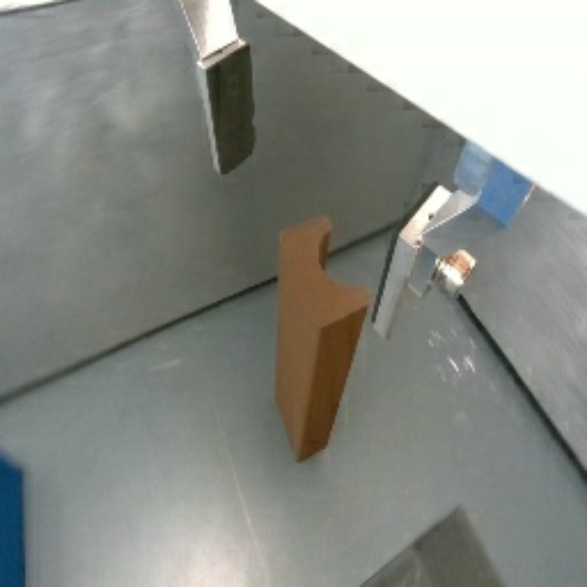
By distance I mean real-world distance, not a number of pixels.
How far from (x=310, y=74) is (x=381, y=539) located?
1.008ft

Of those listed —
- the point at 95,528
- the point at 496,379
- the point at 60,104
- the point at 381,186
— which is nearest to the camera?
the point at 95,528

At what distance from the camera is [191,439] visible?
11.36 inches

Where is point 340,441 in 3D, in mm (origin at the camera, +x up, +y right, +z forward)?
(-91, 44, 293)

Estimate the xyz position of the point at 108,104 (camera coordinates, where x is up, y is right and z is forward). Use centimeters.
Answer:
(11.6, -14.5, 28.9)

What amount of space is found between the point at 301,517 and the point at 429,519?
9.7cm

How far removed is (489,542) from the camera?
262 mm

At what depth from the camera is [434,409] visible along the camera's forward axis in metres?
0.31

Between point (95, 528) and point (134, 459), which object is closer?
point (95, 528)

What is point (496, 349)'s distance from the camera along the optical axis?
33.7 centimetres

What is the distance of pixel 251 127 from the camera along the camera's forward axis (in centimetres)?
15.4

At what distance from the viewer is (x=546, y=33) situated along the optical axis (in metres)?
0.06

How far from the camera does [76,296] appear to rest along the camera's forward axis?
298mm

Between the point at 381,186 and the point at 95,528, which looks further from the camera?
the point at 381,186

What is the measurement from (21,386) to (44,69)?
190mm

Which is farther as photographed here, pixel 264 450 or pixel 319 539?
pixel 264 450

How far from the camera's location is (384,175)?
38.3 centimetres

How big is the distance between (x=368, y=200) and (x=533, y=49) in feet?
1.06

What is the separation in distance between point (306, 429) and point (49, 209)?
0.785 ft

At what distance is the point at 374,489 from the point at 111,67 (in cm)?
32.8

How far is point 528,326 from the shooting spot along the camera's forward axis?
315 millimetres

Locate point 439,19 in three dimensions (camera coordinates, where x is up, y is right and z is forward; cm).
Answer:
(4.2, 3.1, 7.2)

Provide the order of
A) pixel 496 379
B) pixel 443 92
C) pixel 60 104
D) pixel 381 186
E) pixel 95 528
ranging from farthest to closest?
pixel 381 186 > pixel 496 379 > pixel 60 104 > pixel 95 528 > pixel 443 92
